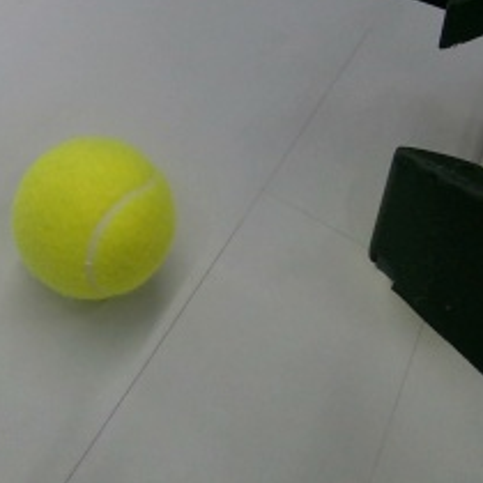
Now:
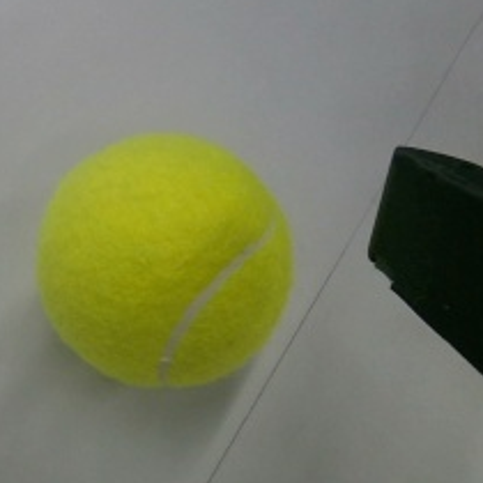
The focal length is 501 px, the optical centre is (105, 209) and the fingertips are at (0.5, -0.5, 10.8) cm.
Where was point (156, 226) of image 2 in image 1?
[75, 180]
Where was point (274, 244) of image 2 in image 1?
[153, 192]
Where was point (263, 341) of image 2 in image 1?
[155, 256]
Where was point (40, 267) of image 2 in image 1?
[13, 224]
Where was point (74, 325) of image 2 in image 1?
[33, 250]
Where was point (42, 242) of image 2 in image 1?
[13, 206]
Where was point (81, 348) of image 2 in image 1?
[39, 268]
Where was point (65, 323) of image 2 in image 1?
[28, 252]
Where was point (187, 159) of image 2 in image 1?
[96, 146]
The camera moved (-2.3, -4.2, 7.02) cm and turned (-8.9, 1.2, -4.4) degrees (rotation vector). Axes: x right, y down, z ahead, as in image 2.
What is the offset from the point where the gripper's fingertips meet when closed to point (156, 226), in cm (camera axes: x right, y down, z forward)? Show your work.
Same point in image 1: (75, 180)
Lens distortion: small
Without the rotation = (75, 180) rotated by (8.9, -1.2, 4.4) degrees = (69, 98)
Parallax in y = 98 − 226 = -128 px
Pixels from centre = 98 − 209 = -111 px
Depth = (focal length × move down − pixels from centre × move ahead) ÷ parallax = (501 × (-4.2) − (-111) × 7.02) ÷ (-128) = (-2104.2 − (-779.22)) ÷ (-128) = -1324.98 ÷ (-128) = 10.4 cm
Right of the camera = (x − centre x) × depth ÷ focal length = (156 − 105) × 10.4 ÷ 501 = 1.1 cm
Down from the camera = (y − centre y) × depth ÷ focal length = (226 − 209) × 10.4 ÷ 501 = 0.4 cm
Offset = (right, down, depth) − fingertips = (1.1, 0.4, 10.4) − (0.5, -0.5, 10.8) = (0.6, 0.9, -0.4) cm
If I closed now, would that point be between the fingertips? yes
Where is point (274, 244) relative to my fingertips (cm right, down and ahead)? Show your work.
Same point in image 1: (153, 192)
Lens distortion: small
Without the rotation = (153, 192) rotated by (8.9, -1.2, 4.4) degrees = (147, 117)
Parallax in x = 147 − 274 = -127 px
Pixels from centre = 147 − 105 = 42 px
Depth = (focal length × move right − pixels from centre × move ahead) ÷ parallax = (501 × (-2.3) − 42 × 7.02) ÷ (-127) = (-1152.3 − 294.84) ÷ (-127) = -1447.14 ÷ (-127) = 11.4 cm
Right of the camera = (x − centre x) × depth ÷ focal length = (274 − 105) × 11.4 ÷ 501 = 3.8 cm
Down from the camera = (y − centre y) × depth ÷ focal length = (244 − 209) × 11.4 ÷ 501 = 0.8 cm
Offset = (right, down, depth) − fingertips = (3.8, 0.8, 11.4) − (0.5, -0.5, 10.8) = (3.3, 1.3, 0.6) cm
If I closed now, would that point be between the fingertips? maybe
